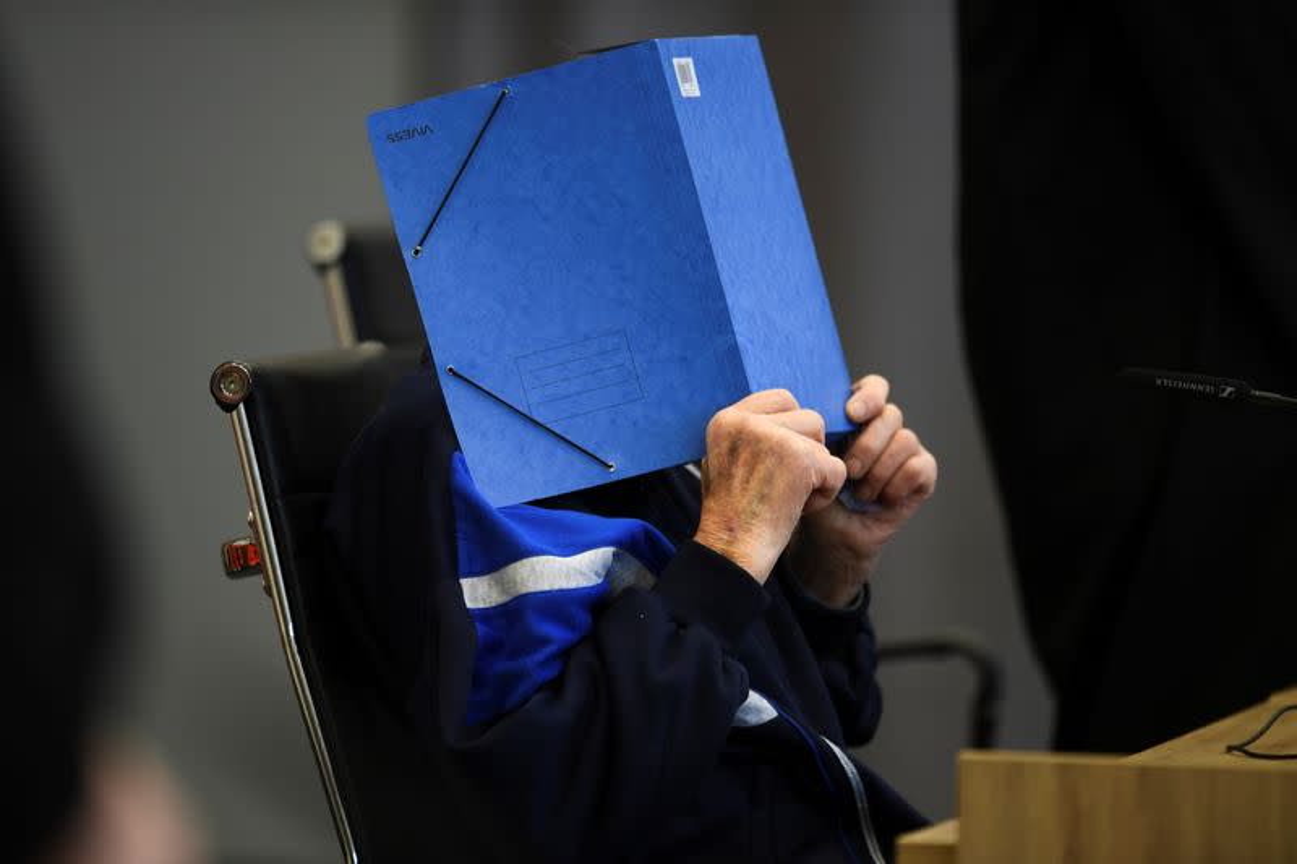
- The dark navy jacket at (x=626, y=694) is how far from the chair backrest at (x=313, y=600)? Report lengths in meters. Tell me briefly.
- Looks like 0.27 m.
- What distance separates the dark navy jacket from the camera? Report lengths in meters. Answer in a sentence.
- It's roughly 1.57 m from the lens.
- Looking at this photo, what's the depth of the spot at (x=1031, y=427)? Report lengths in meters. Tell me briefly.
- Around 2.49 m.
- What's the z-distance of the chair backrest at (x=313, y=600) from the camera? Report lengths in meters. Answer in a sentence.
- I'd say 1.68 m.
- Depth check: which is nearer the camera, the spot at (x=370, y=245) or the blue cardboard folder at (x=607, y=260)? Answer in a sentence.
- The blue cardboard folder at (x=607, y=260) sits closer.
